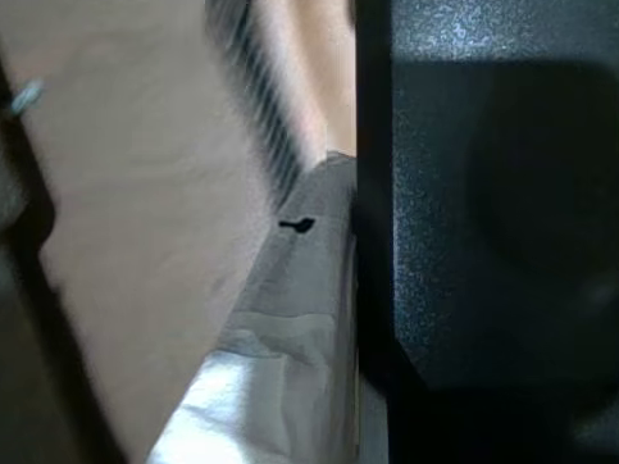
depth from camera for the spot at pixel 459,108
About 0.089 m.

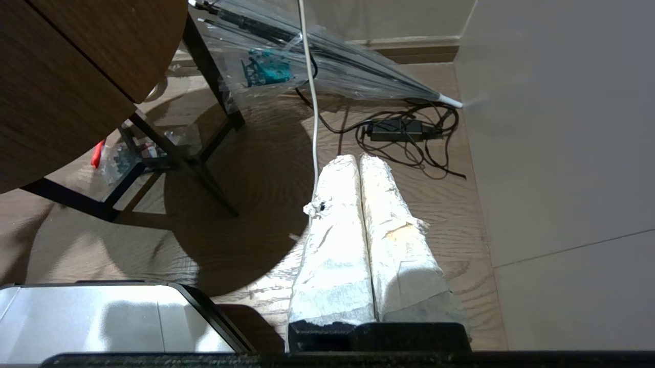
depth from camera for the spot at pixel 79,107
About 0.278 m.

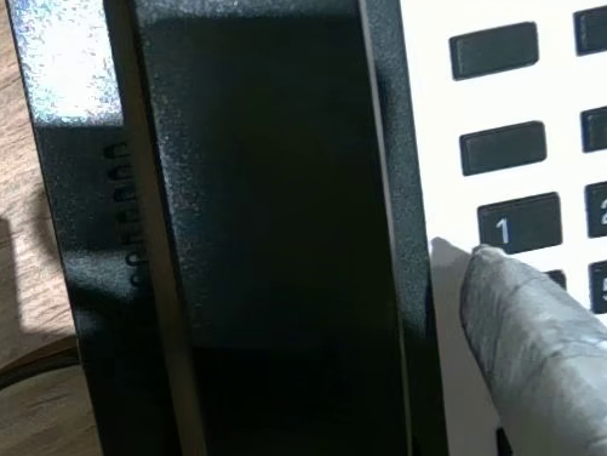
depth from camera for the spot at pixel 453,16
About 0.147 m.

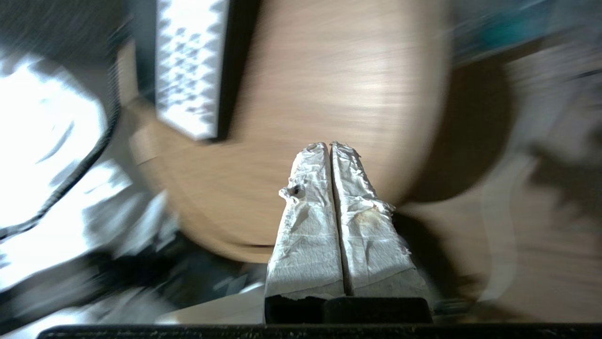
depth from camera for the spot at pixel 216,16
About 0.255 m.

